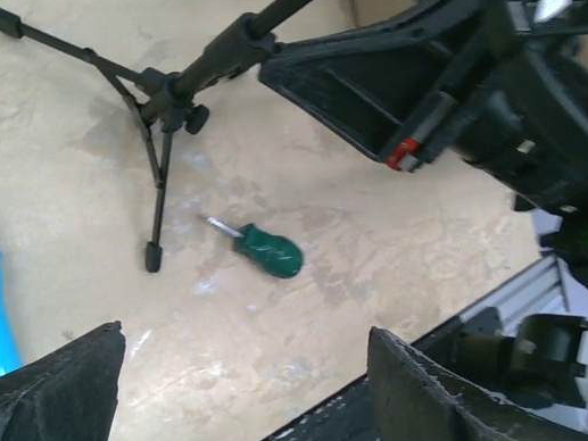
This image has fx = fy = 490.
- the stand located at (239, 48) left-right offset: 9 millimetres left
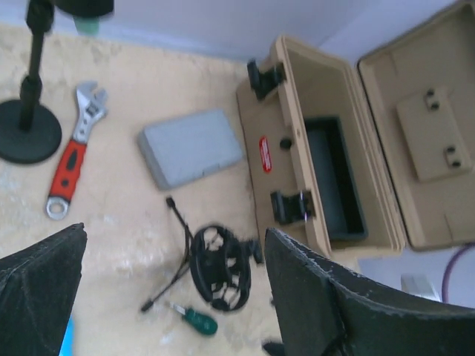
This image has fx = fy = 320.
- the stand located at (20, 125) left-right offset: 244 millimetres left
